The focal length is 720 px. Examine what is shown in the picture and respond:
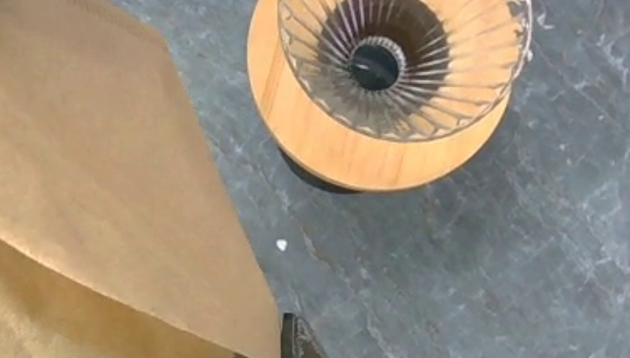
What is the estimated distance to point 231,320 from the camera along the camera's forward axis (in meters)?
0.119

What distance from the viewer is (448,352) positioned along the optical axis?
457 millimetres

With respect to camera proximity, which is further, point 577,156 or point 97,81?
point 577,156

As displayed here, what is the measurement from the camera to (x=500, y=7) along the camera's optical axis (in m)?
0.331

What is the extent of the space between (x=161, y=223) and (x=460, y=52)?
0.239 m

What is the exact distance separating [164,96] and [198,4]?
350 mm

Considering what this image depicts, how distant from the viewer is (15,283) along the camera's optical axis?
11.5cm

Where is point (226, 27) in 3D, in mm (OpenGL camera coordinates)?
(-57, 96, -471)

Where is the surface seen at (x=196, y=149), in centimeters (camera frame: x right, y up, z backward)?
(-2.3, 0.5, -13.8)

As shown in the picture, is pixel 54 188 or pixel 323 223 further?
pixel 323 223

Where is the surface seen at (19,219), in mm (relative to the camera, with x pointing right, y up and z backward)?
(-42, -6, -101)

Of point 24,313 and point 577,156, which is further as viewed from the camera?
point 577,156

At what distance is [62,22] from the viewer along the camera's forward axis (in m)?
0.122

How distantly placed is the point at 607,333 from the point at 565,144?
0.414ft

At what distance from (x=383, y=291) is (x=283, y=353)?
0.346 meters

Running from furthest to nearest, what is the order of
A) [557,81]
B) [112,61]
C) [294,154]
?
1. [557,81]
2. [294,154]
3. [112,61]

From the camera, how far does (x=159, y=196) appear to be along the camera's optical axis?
0.394 feet

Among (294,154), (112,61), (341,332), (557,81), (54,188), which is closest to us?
(54,188)

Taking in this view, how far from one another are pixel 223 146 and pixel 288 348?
34.8 centimetres

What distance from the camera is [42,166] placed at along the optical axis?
0.341 feet

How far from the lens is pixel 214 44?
1.541 feet

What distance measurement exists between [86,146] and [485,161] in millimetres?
390

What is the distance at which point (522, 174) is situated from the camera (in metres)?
0.475
